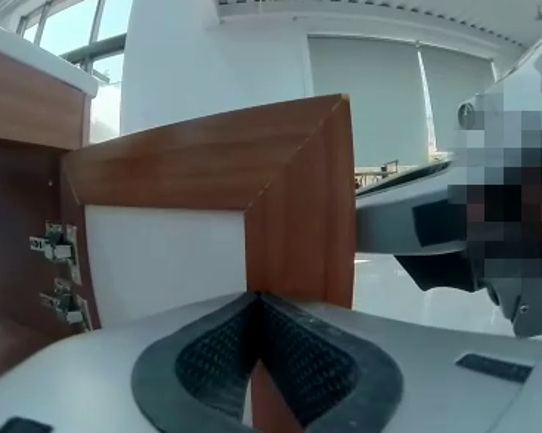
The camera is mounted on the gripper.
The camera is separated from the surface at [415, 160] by 290cm.
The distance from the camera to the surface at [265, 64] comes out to 243cm.
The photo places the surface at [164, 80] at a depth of 238cm.
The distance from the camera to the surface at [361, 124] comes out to 274cm.
